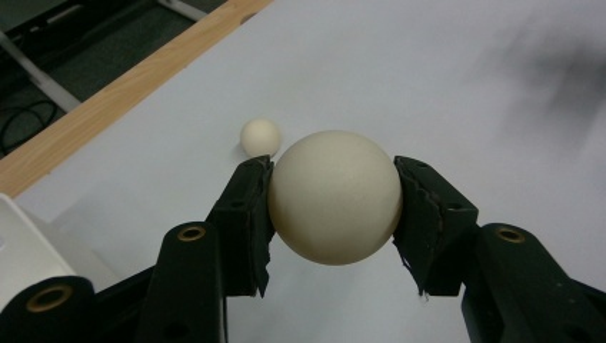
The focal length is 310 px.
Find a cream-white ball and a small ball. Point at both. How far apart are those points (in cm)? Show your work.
Cream-white ball: pixel (333, 197), depth ≈ 8.2 cm
Small ball: pixel (259, 136), depth ≈ 29.2 cm
Difference in the image plane ≈ 6.3 cm
Depth difference = 29.2 - 8.2 = 21.0 cm
Total distance = √(difference in the image plane² + depth difference²) = √(6.3² + 21.0²) = 21.9 cm
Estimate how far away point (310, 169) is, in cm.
8.6
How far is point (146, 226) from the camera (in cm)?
28.6
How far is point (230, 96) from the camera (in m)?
0.372
